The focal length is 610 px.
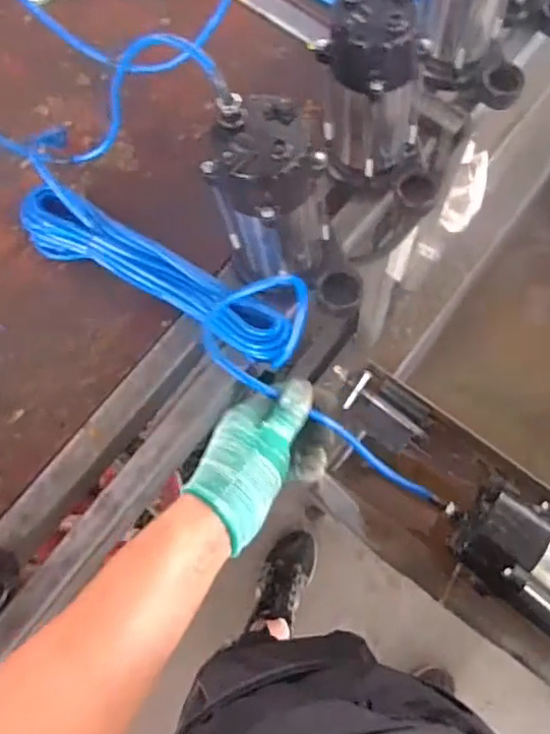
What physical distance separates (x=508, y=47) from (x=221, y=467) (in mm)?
737

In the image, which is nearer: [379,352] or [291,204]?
[291,204]

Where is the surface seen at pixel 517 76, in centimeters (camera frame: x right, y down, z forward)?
(31.0, -37.0, 73.2)

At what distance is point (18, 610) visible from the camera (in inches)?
25.73

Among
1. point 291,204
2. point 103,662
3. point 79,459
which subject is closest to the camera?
point 103,662

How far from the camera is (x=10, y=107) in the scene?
32.55 inches

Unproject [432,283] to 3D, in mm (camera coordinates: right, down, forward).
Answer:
(195, -103, 724)

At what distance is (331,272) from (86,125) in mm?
397

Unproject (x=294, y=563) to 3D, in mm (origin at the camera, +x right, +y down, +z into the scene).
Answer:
(49, 412, 1313)

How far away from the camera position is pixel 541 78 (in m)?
1.485

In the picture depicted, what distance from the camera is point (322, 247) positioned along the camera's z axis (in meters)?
0.709

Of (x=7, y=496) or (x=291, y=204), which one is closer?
(x=291, y=204)

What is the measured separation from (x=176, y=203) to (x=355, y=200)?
0.795ft

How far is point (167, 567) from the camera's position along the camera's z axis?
17.43 inches

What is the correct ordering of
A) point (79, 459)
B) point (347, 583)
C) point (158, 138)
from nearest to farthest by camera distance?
point (79, 459) < point (158, 138) < point (347, 583)

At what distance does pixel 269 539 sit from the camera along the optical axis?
141.0 cm

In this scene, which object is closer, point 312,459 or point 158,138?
point 312,459

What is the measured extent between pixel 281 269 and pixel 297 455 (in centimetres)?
22.5

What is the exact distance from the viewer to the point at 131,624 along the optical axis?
41.8 centimetres

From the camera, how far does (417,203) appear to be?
2.399 feet

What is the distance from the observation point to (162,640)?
42.9cm

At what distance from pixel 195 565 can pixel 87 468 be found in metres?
0.275

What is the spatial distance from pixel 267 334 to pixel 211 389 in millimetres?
95
